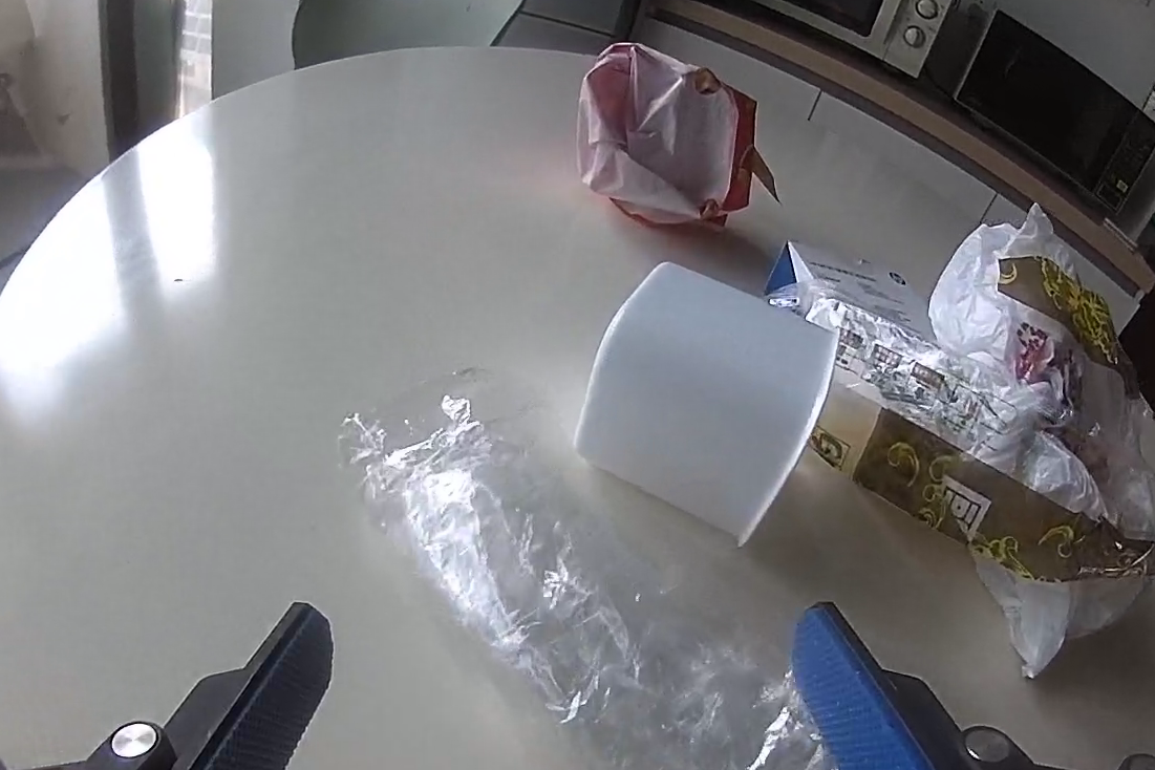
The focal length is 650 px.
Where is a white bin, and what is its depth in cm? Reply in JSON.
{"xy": [699, 409], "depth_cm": 16.8}
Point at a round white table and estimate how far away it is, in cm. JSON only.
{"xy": [259, 253], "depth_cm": 23.8}
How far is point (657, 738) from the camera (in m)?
0.146
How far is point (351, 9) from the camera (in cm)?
79.3
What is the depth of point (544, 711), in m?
0.145
